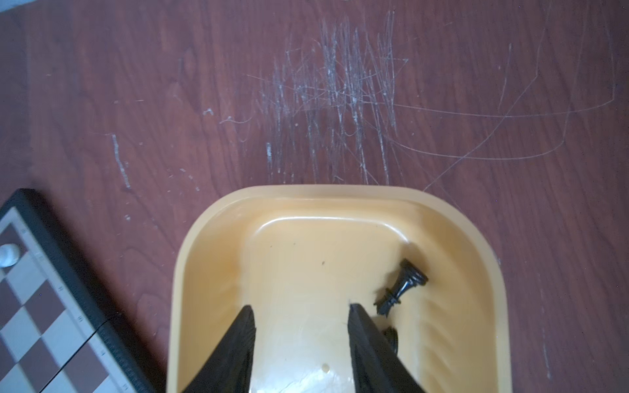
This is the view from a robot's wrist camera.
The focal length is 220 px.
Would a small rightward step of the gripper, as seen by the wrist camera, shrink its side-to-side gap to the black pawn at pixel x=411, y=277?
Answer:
yes
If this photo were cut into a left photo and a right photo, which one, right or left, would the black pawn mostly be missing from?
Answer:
left
